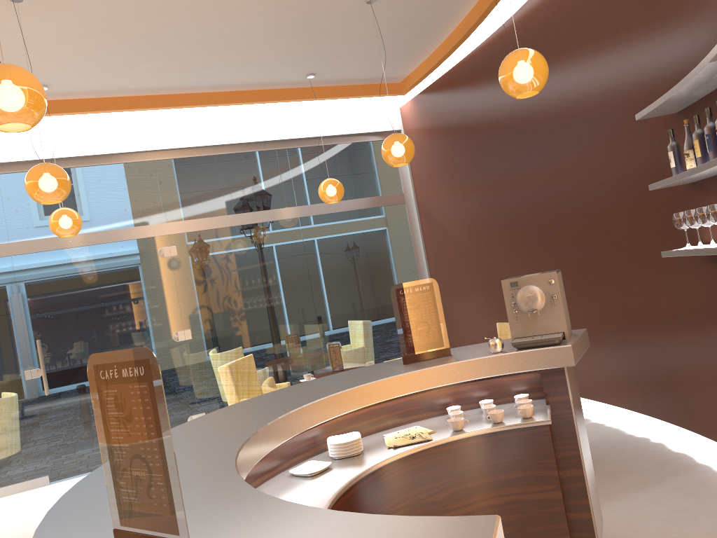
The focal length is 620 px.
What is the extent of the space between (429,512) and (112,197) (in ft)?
18.9

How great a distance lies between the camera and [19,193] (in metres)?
6.80

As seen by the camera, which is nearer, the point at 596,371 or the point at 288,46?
the point at 596,371

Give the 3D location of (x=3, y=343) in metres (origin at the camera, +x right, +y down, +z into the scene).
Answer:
(-3.79, 0.79, 6.62)

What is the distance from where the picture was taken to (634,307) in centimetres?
486

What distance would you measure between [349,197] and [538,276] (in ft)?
17.6

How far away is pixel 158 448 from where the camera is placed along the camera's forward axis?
3.93 ft

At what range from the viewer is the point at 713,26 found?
3251 mm

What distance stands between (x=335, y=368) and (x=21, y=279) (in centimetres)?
357

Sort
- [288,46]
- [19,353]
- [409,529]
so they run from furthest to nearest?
[19,353] → [288,46] → [409,529]

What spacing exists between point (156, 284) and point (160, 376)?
251 inches

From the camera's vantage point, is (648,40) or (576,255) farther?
(576,255)

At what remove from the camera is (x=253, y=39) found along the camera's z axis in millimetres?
5907

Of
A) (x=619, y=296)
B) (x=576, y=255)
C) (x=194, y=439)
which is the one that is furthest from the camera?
(x=576, y=255)

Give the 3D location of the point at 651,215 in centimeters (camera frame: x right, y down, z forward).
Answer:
(208, -38, 441)

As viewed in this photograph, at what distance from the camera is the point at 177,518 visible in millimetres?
1181

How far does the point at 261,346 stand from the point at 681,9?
564cm

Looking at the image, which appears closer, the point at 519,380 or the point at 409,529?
the point at 409,529

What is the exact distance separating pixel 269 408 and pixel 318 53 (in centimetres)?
485

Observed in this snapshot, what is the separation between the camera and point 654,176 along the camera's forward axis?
4281 millimetres

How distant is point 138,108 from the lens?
6.83 m

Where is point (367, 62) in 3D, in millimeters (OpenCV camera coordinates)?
(108, -2357, 7098)

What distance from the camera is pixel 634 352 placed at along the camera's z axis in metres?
4.98
